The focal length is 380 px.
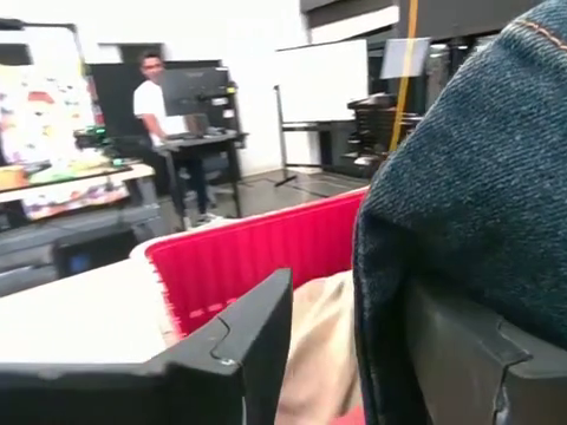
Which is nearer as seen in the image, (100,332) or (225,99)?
(100,332)

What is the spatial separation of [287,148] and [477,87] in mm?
3228

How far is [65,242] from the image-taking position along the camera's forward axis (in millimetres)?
1784

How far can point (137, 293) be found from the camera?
0.769 metres

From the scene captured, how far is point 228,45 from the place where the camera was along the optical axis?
3.694 metres

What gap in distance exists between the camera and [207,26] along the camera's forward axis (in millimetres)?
3634

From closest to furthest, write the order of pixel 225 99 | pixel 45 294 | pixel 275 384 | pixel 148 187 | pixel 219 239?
pixel 275 384 < pixel 219 239 < pixel 45 294 < pixel 148 187 < pixel 225 99

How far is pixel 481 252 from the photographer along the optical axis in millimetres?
87

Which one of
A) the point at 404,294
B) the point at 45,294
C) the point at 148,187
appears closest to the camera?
the point at 404,294

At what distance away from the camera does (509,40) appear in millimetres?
81

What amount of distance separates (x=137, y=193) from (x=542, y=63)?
90.13 inches

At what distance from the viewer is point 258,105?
3.625m

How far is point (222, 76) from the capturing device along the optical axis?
293.0cm

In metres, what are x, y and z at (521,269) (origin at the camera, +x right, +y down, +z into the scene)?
(0.054, 0.013, 0.083)

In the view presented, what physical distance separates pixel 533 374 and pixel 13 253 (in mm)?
2123

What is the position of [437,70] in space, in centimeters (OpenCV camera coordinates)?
(115.5, -106.6, 277.4)

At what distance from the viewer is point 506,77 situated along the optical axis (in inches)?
3.19

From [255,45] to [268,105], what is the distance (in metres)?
0.649

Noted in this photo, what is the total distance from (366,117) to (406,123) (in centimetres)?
25.1

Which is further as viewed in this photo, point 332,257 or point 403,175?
point 332,257

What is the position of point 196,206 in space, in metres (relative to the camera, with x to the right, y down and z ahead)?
(-0.632, -0.047, 2.880)

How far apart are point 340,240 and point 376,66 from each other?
2.498m
